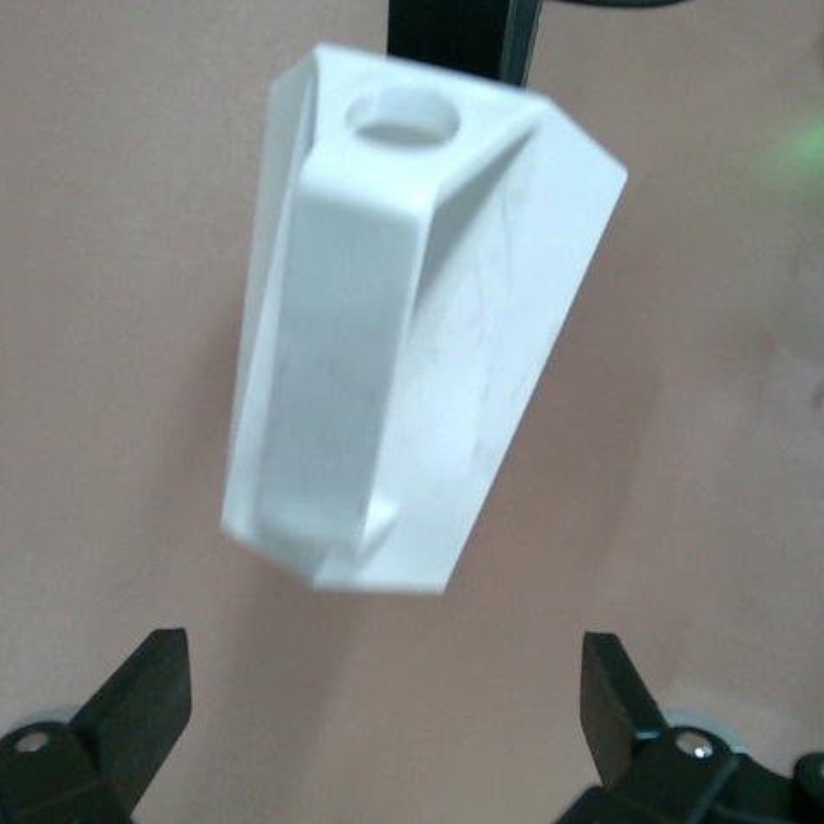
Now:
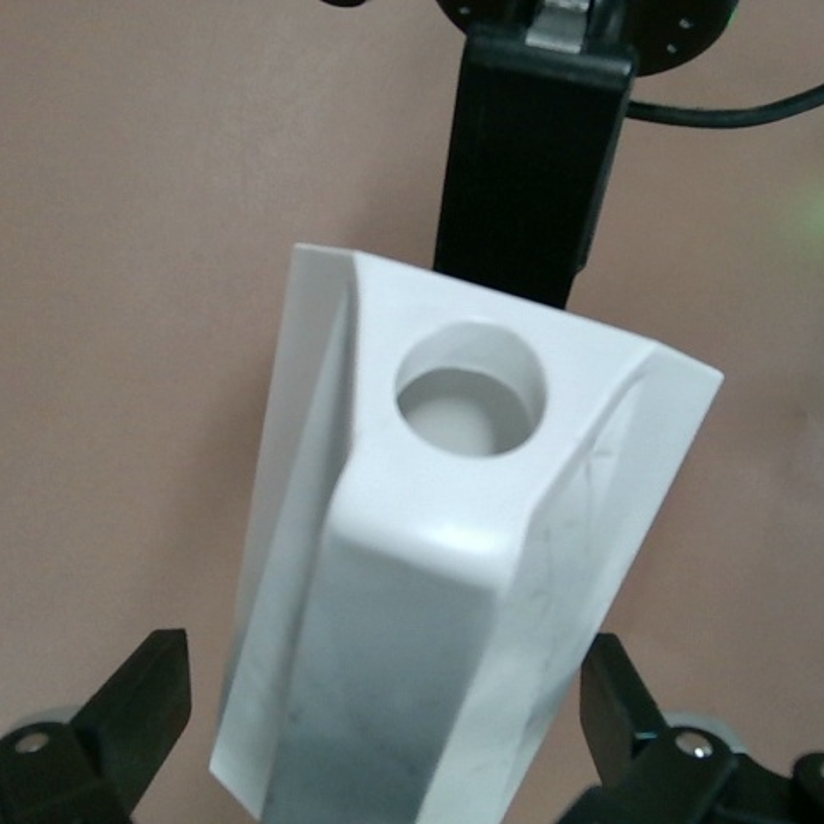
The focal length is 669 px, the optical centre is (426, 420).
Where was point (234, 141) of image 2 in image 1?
[216, 87]
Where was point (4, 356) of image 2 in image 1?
[7, 297]
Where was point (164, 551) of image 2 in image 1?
[167, 477]
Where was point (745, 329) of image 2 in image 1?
[714, 260]
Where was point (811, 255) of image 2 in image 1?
[777, 188]
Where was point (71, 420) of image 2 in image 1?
[73, 356]
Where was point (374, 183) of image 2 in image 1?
hidden
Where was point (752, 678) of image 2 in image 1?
[725, 589]
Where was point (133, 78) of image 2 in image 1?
[114, 26]
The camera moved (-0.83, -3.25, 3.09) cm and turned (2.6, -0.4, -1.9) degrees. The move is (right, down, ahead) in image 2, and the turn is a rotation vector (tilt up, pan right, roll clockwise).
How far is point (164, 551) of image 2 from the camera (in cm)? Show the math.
Same point in image 1: (167, 477)
Lens distortion: small
With the camera's turn undone = (167, 477) rotated by (-2.6, 0.4, 1.9) degrees = (169, 499)
Parallax in y = 499 - 551 = -52 px
Pixels from centre = 499 - 420 = 79 px
Depth = (focal length · move down - pixels from centre · move ahead) / parallax = (669 · (-3.25) - 79 · 3.09) / (-52) = (-2174.25 - 244.11) / (-52) = -2418.36 / (-52) = 46.5 cm
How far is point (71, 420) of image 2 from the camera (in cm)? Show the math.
Same point in image 1: (73, 356)
Lens distortion: small
With the camera's turn undone = (73, 356) rotated by (-2.6, 0.4, 1.9) degrees = (82, 375)
Parallax in y = 375 - 420 = -45 px
Pixels from centre = 375 - 420 = -45 px
Depth = (focal length · move down - pixels from centre · move ahead) / parallax = (669 · (-3.25) - (-45) · 3.09) / (-45) = (-2174.25 - (-139.05)) / (-45) = -2035.2 / (-45) = 45.2 cm
